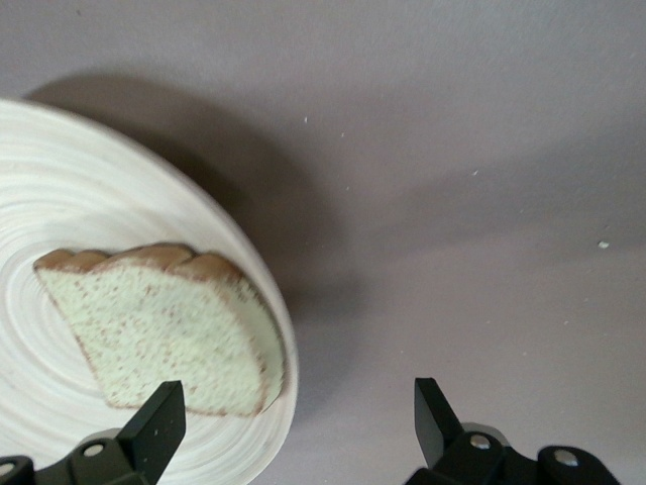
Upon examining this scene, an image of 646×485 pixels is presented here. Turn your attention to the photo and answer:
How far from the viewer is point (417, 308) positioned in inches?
9.96

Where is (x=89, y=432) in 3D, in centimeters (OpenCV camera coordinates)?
(-18.0, 14.4, 29.4)

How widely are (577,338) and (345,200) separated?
17.4cm

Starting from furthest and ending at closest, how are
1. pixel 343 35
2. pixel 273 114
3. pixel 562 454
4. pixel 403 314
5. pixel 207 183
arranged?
1. pixel 403 314
2. pixel 207 183
3. pixel 273 114
4. pixel 343 35
5. pixel 562 454

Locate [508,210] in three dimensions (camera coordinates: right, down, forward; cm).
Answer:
(10.2, -1.9, 21.7)

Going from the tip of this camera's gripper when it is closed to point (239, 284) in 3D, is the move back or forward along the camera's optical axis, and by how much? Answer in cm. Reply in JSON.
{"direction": "forward", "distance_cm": 3.3}

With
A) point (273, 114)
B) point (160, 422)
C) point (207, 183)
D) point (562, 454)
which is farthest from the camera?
point (207, 183)

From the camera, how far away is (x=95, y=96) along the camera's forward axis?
216 millimetres

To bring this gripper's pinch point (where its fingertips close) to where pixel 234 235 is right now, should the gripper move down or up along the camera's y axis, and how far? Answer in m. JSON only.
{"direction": "up", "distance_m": 0.064}

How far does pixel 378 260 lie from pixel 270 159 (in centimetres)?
8.8

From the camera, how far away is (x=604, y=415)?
27.1 centimetres

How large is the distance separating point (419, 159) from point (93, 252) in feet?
0.63

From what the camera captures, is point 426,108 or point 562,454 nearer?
point 562,454

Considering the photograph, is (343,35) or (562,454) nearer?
(562,454)

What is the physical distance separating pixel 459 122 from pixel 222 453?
26.1 cm

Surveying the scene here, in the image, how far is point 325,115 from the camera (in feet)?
0.68

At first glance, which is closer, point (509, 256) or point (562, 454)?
point (562, 454)

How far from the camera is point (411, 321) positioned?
10.15 inches

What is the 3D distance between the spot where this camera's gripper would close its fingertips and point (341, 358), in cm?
12.0

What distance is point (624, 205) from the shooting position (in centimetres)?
20.8

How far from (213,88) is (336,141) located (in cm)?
7.2

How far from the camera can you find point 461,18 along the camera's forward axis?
7.11 inches

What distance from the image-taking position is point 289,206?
23.3cm

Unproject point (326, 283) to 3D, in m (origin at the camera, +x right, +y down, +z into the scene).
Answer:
(0.001, 0.025, 0.253)

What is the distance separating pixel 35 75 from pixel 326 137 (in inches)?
6.52

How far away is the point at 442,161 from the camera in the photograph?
0.21m

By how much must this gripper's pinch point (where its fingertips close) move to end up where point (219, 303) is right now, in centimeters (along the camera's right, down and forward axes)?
(-4.2, -3.0, 2.9)
